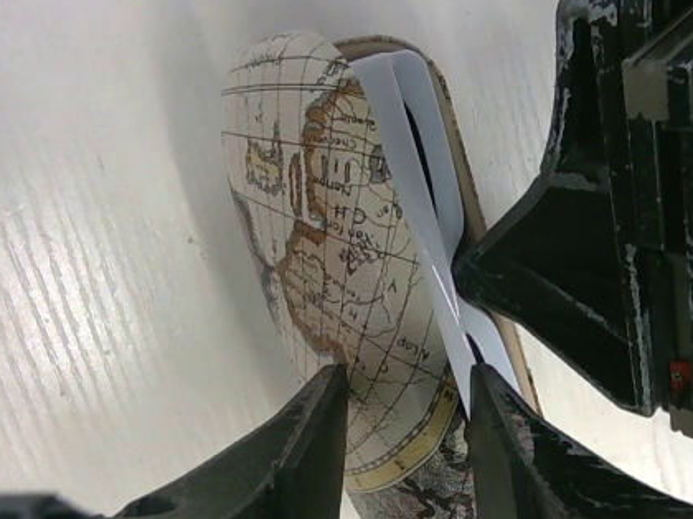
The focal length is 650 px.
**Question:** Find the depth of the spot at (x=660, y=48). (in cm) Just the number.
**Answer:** 8.8

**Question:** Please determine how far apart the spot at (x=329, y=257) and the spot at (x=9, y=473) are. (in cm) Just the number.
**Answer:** 12.7

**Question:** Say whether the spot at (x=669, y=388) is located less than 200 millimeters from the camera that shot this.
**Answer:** yes

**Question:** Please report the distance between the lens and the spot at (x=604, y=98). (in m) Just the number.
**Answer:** 0.101

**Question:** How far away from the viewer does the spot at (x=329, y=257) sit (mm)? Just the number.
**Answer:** 136

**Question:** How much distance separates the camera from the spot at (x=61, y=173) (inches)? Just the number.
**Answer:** 7.5

